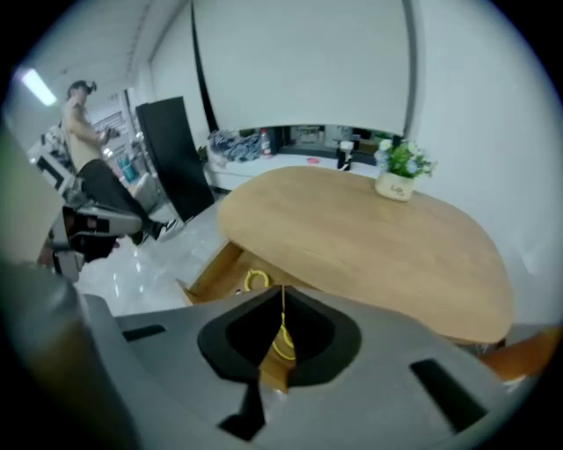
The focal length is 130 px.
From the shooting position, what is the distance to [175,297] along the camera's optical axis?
60.5cm

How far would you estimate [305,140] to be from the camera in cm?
117.7

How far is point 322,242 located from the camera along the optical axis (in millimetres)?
264

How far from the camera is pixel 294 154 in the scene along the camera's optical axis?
1.031 metres

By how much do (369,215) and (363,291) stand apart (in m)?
0.205

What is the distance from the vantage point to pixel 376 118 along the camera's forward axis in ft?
1.567

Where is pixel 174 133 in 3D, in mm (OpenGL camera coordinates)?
(-876, 716, -769)

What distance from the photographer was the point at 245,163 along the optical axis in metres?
1.010

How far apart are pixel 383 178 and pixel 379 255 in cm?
26.7

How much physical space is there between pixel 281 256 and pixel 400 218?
13.12 inches

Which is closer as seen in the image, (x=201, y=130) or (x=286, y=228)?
(x=286, y=228)

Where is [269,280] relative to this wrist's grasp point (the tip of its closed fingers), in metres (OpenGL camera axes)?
(-0.027, -0.099, -0.214)

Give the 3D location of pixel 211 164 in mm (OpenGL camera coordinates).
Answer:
(-749, 597, -1227)

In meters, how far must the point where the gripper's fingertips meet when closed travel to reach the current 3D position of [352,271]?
0.167

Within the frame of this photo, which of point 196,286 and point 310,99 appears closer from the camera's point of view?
point 196,286

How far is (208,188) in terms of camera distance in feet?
4.029

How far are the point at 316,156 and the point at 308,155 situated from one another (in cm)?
6.6

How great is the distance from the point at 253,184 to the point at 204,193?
3.213 ft

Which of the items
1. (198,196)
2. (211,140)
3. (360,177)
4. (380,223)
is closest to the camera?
(380,223)

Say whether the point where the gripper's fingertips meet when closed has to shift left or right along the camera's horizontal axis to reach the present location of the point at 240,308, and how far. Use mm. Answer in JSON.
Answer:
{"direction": "left", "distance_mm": 17}

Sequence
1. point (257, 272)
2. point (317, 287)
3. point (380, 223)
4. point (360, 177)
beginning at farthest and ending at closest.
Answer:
point (360, 177) → point (257, 272) → point (380, 223) → point (317, 287)

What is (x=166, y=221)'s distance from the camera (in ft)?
3.882

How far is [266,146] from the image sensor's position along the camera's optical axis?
3.048 ft

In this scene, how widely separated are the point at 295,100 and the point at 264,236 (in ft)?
2.932

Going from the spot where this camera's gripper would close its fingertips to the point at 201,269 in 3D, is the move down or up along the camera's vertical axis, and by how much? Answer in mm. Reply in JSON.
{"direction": "down", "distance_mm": 73}

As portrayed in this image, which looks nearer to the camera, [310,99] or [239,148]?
[310,99]

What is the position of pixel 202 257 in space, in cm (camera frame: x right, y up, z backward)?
(-55.2, -24.4, -81.4)
